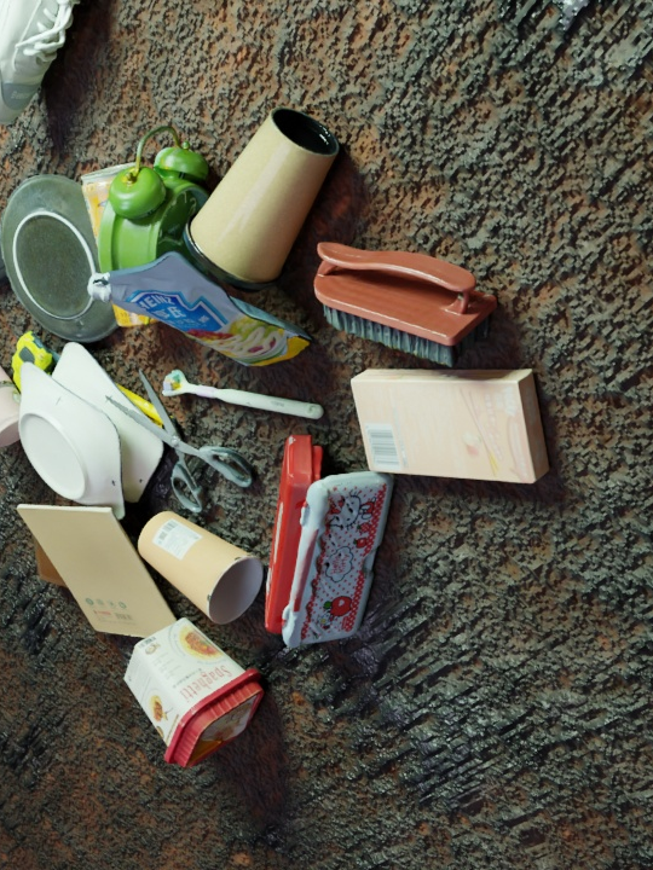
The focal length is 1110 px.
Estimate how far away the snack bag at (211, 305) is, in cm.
92.4
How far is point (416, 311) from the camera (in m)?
0.820
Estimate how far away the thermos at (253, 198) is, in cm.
89.6
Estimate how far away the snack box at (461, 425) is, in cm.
88.6
